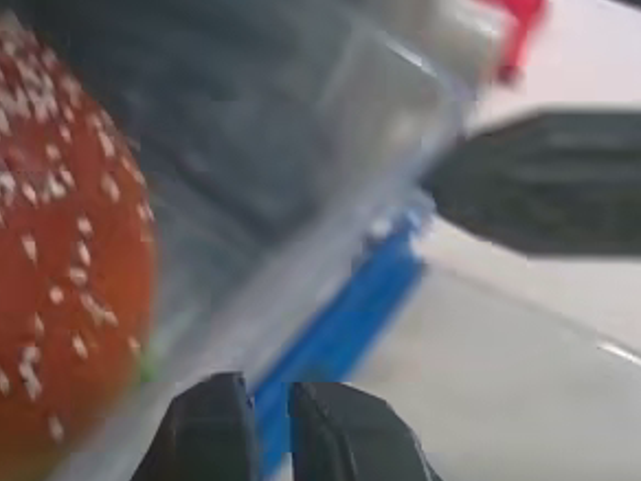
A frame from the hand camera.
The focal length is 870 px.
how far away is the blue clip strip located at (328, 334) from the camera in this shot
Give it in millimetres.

around 222 mm

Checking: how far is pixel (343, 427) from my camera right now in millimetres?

around 79 mm

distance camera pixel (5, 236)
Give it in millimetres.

around 142 mm

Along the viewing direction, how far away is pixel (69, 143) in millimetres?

around 167 mm

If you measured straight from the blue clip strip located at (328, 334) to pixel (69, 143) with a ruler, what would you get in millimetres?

around 86 mm

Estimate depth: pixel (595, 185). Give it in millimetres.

around 203 mm

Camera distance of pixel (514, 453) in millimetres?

around 242 mm

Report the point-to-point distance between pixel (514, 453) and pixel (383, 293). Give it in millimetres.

around 58 mm

